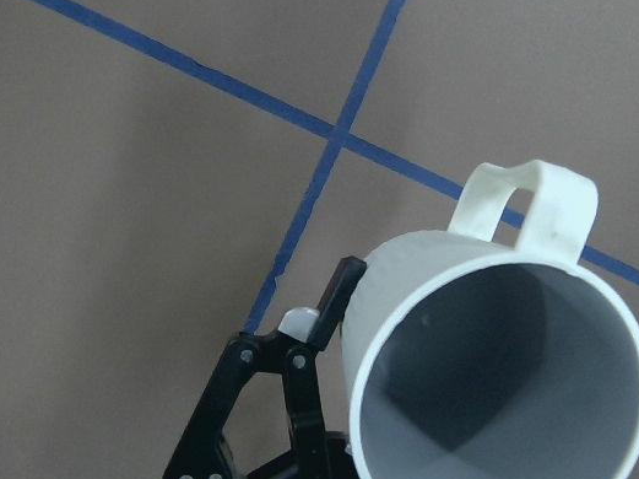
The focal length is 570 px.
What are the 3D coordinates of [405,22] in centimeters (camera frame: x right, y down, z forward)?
(5.4, -13.6, 35.8)

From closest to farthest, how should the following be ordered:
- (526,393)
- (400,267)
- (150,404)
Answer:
1. (400,267)
2. (526,393)
3. (150,404)

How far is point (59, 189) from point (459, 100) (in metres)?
0.262

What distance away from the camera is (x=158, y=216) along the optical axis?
0.373 meters

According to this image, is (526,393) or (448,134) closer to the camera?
(526,393)

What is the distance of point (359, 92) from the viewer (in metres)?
0.365

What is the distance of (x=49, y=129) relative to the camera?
0.357 meters

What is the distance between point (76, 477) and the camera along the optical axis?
0.406 m

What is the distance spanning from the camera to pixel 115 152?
0.363 meters

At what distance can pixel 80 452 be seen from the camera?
0.403 meters

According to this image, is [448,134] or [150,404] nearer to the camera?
[448,134]

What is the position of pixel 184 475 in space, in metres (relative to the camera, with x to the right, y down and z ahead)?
(-0.047, 0.083, 0.201)

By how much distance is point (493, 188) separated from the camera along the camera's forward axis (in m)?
0.215

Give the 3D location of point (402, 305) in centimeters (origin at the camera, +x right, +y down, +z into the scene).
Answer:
(2.3, 1.8, 15.3)

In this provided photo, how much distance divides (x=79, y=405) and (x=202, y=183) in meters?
0.178

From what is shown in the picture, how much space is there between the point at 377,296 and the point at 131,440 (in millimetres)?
297

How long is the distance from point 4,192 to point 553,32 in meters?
0.364

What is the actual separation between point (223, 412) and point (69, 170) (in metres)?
0.228

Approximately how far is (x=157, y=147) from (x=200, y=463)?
22.1cm

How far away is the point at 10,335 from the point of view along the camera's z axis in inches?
15.06

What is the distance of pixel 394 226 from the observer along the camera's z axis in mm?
383

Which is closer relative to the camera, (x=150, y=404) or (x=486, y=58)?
(x=486, y=58)

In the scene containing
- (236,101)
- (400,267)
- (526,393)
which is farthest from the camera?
(236,101)
